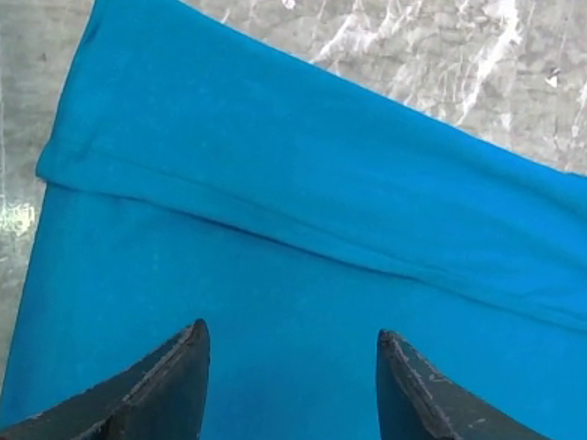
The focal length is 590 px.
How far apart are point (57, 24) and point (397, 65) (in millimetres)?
179

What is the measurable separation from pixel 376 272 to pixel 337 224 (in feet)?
0.12

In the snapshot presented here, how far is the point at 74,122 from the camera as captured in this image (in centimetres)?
27.9

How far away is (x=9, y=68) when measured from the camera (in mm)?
280

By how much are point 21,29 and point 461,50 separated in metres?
0.24

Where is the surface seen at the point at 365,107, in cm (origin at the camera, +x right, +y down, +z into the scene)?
(3.9, -6.1, 32.5)

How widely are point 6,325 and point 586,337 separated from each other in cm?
33.0

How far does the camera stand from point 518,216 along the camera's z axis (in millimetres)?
348

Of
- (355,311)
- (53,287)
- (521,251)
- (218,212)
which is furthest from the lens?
(521,251)

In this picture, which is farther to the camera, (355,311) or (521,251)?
(521,251)

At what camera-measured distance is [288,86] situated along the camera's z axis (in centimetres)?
31.3

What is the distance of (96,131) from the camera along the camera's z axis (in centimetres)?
28.0

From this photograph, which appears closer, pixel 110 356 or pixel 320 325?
pixel 110 356

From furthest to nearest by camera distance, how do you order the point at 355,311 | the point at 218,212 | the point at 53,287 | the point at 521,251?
the point at 521,251 > the point at 355,311 > the point at 218,212 > the point at 53,287

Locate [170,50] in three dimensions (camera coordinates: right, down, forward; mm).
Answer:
(-60, -82, 295)

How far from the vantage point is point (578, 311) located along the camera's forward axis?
0.36 m

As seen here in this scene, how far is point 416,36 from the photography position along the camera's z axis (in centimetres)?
34.9

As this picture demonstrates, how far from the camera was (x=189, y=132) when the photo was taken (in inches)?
11.57

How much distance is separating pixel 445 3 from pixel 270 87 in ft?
0.42

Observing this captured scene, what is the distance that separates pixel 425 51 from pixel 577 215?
0.454 ft

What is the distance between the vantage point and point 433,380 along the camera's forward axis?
0.341 feet

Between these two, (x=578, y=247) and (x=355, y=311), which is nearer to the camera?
(x=355, y=311)

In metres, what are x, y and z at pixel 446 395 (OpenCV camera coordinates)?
(0.026, 0.030, 0.096)
